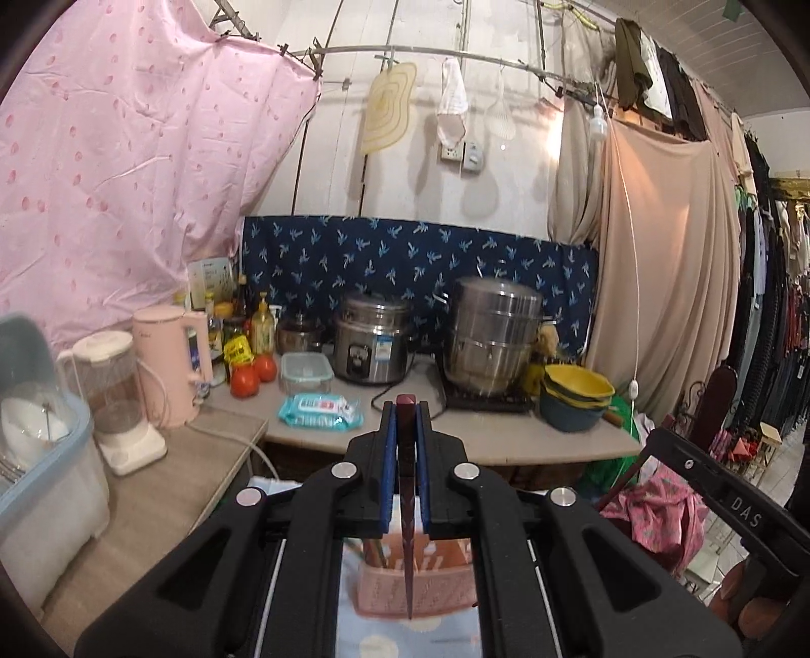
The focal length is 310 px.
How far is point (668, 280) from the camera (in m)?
0.950
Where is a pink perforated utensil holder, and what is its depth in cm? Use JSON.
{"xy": [443, 576], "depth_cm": 25.7}
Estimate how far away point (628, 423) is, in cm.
83.1
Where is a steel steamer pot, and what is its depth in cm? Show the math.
Location: (496, 316)
Endpoints: (471, 392), (503, 279)
Apparent size = √((503 - 471)² + (392 - 279)²) = 117 px
Real size ≈ 33.3 cm
Distance from the camera = focal length × real size / apparent size = 310 × 33.3 / 117 = 88.2 cm
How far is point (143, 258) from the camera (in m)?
0.554
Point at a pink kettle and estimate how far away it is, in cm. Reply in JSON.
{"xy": [170, 380], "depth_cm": 49.5}
